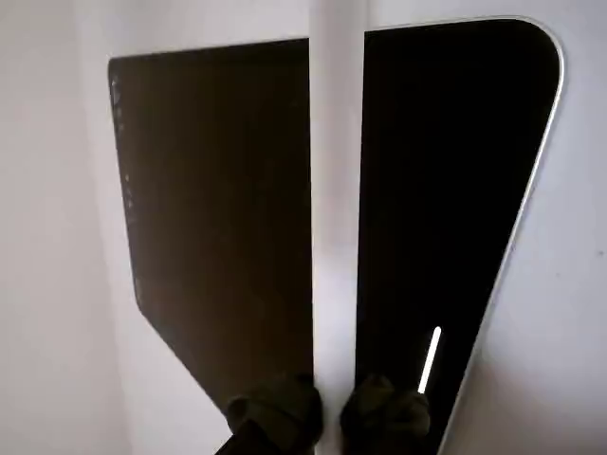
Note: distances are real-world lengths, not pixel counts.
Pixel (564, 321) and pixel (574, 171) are 35 millimeters apart.
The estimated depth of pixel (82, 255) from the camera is 403 millimeters.
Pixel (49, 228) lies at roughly 377 millimeters from the camera.
